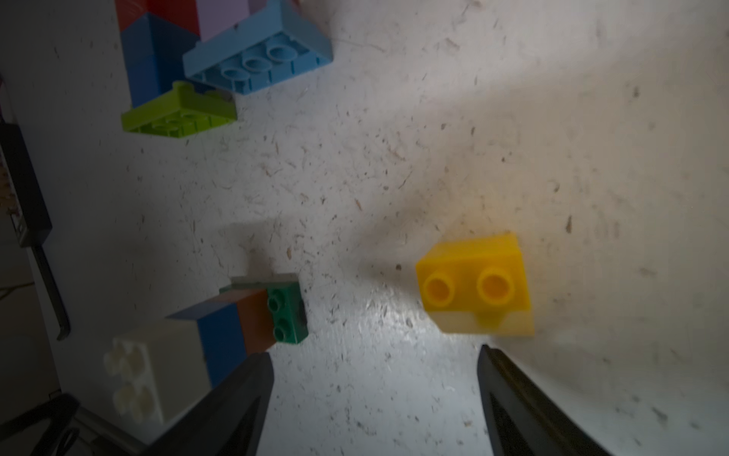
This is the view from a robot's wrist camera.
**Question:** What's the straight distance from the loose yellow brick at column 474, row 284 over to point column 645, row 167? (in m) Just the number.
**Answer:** 0.065

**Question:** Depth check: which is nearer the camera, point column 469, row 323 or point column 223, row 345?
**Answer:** point column 469, row 323

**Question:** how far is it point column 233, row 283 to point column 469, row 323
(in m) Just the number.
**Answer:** 0.158

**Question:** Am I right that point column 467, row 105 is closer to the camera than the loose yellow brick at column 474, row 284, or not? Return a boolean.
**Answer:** False

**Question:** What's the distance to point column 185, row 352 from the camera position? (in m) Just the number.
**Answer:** 0.111

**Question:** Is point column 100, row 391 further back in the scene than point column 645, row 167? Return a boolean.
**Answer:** True

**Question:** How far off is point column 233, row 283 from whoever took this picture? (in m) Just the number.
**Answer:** 0.177

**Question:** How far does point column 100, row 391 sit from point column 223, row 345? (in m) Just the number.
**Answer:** 0.342

